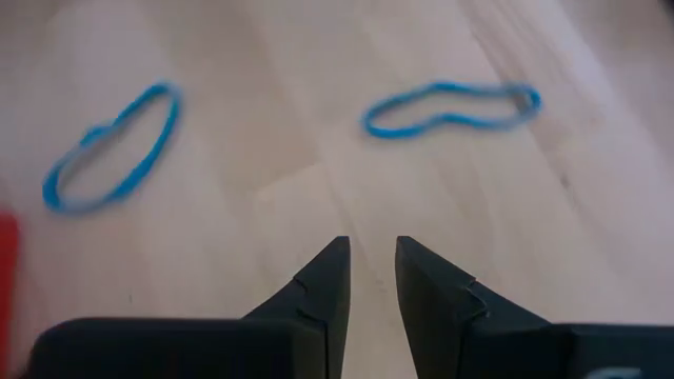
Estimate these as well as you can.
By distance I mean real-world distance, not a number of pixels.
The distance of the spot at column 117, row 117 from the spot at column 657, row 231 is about 10.0 inches.
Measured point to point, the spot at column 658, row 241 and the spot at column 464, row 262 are 3.4 inches apart.
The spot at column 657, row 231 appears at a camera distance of 5.8 inches.
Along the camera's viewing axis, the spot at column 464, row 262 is 5.8 inches out.
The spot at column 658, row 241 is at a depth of 5.8 inches.
